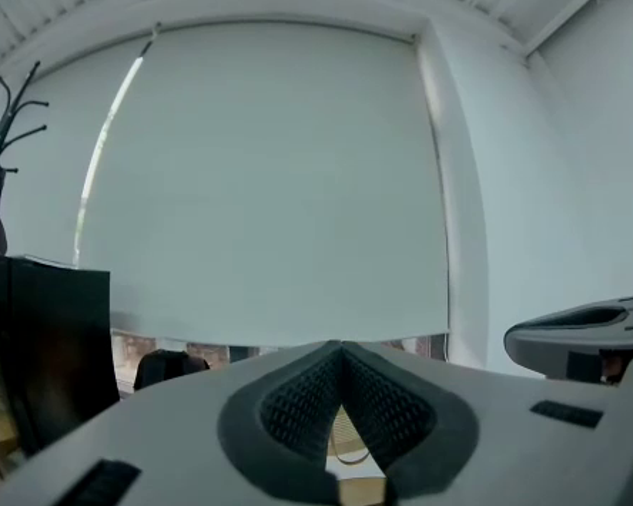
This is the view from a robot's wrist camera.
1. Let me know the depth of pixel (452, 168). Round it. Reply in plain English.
85 cm from the camera.
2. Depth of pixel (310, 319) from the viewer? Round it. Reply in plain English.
Looks like 78 cm.
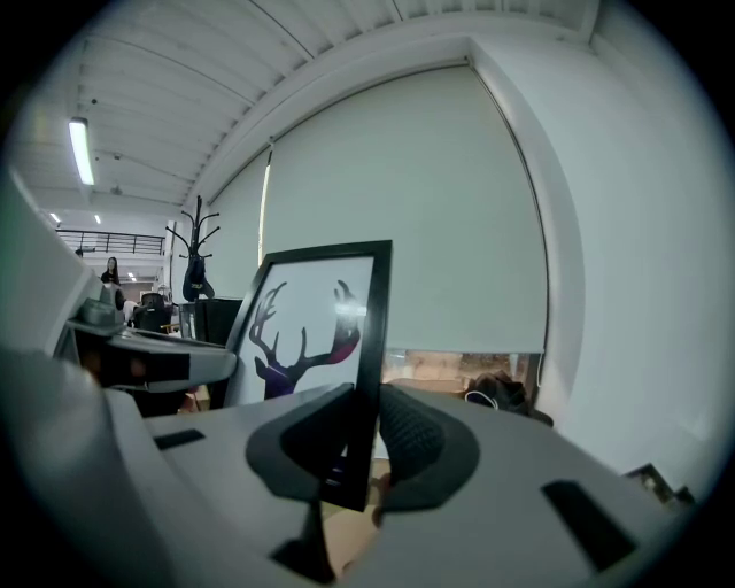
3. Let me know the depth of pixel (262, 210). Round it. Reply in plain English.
118 cm from the camera.
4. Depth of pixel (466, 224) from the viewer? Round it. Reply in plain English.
Looks like 64 cm.
